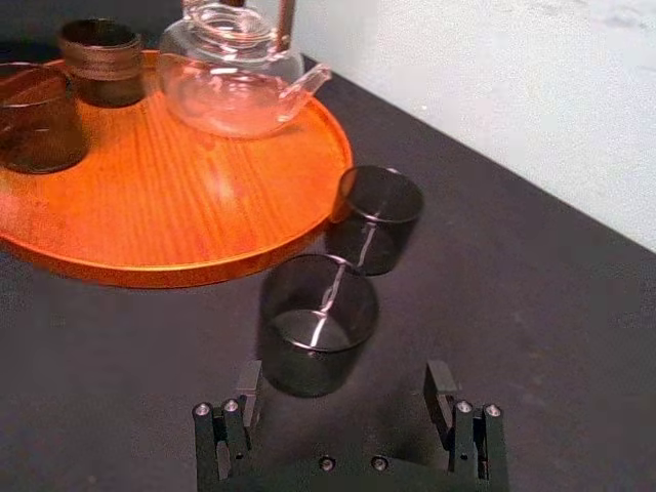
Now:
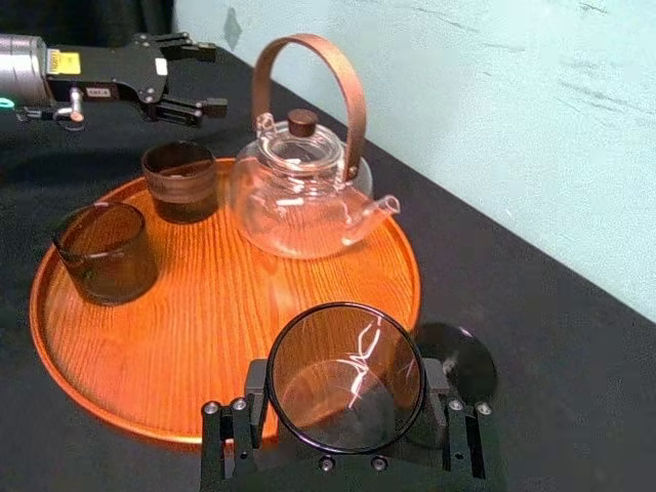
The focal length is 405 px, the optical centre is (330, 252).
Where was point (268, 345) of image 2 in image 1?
[212, 205]
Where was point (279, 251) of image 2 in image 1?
[214, 129]
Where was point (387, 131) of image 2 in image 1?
[311, 37]
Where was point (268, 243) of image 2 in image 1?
[202, 120]
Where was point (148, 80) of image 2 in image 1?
out of view
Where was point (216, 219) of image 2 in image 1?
[145, 105]
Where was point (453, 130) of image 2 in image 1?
[374, 30]
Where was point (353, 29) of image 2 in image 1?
out of view
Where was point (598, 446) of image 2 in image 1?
[500, 269]
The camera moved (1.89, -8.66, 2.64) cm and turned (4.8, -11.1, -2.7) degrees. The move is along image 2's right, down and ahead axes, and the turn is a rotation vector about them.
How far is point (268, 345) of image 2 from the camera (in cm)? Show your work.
In image 1: (212, 205)
Lens distortion: small
Without the rotation = (212, 205) rotated by (-4.8, 11.1, 2.7) degrees = (295, 237)
Parallax in y = 237 - 345 = -108 px
Pixels from centre = 237 - 252 = -15 px
Depth = (focal length * move down - pixels from centre * move ahead) / parallax = (405 * (-8.66) - (-15) * 2.64) / (-108) = (-3507.3 - (-39.6)) / (-108) = -3467.7 / (-108) = 32.1 cm
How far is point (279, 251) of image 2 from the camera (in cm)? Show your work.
In image 1: (214, 129)
Lens distortion: small
Without the rotation = (214, 129) rotated by (-4.8, 11.1, 2.7) degrees = (302, 166)
Parallax in y = 166 - 251 = -85 px
Pixels from centre = 166 - 252 = -86 px
Depth = (focal length * move down - pixels from centre * move ahead) / parallax = (405 * (-8.66) - (-86) * 2.64) / (-85) = (-3507.3 - (-227.04)) / (-85) = -3280.26 / (-85) = 38.6 cm
